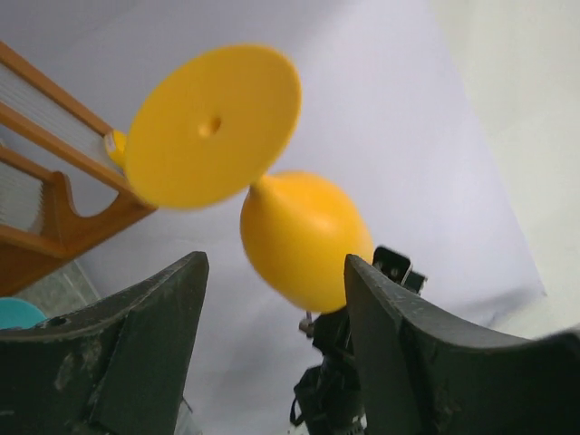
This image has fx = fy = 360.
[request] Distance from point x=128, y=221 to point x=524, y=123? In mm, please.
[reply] 822
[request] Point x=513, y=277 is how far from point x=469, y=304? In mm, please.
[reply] 121
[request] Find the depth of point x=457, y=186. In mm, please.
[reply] 756
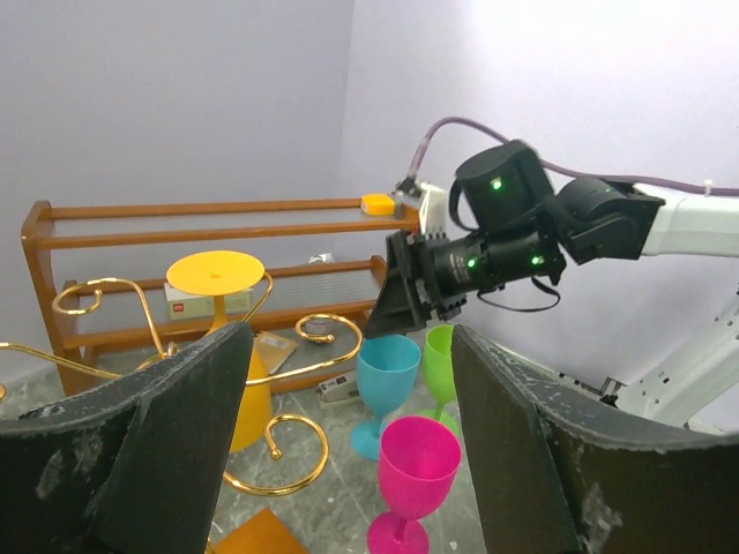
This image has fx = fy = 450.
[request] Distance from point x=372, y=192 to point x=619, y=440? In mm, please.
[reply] 1025
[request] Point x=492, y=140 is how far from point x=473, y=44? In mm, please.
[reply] 173
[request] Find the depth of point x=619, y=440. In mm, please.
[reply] 60
